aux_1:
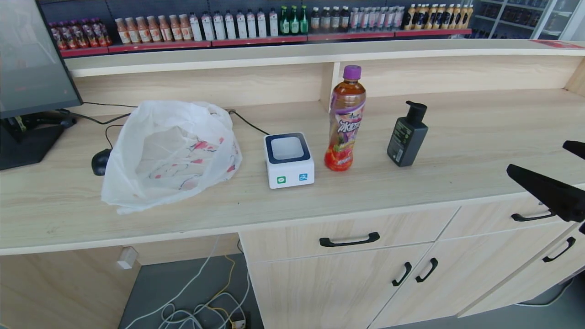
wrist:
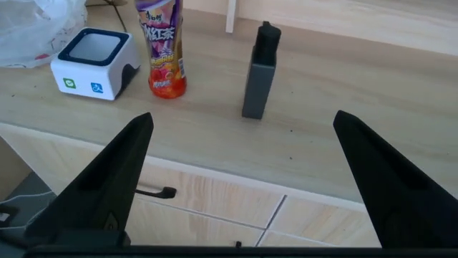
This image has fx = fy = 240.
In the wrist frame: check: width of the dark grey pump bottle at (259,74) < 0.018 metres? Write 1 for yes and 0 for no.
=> 0
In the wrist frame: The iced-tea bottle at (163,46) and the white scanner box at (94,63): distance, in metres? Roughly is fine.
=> 0.12 metres
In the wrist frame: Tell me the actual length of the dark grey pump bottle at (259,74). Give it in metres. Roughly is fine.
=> 0.14 metres
